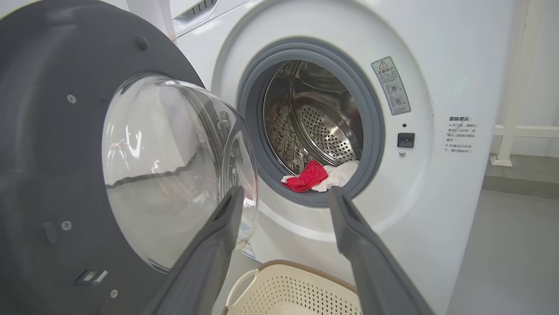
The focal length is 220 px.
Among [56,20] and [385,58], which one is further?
[385,58]

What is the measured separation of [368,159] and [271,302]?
47.3cm

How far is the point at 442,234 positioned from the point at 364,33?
0.317 meters

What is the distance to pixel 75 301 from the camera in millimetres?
159

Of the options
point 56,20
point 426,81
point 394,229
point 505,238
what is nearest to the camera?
point 56,20

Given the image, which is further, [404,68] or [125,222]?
[404,68]

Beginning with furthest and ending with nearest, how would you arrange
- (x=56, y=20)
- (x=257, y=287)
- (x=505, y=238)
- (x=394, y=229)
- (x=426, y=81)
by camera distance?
(x=505, y=238)
(x=257, y=287)
(x=394, y=229)
(x=426, y=81)
(x=56, y=20)

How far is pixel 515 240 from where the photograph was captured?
0.645 metres

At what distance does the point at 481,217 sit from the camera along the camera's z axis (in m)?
0.758

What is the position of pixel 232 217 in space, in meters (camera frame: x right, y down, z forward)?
(-0.019, 0.018, 0.090)

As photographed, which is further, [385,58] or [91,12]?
[385,58]

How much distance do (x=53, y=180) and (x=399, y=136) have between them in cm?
39.0

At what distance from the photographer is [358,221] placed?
83mm

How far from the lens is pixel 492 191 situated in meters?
0.879

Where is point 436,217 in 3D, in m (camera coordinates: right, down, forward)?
(0.239, 0.064, 0.315)

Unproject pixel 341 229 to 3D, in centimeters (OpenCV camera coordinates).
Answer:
(2.4, 2.1, 8.1)

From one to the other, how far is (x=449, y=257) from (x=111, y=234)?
451 mm

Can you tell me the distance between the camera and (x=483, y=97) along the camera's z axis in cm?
23.0

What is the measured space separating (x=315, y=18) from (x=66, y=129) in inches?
13.32

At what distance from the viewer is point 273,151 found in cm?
60.6

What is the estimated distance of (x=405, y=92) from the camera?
29.0 centimetres

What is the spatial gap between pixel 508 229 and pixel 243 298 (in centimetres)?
89.6

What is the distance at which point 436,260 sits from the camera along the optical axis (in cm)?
34.4
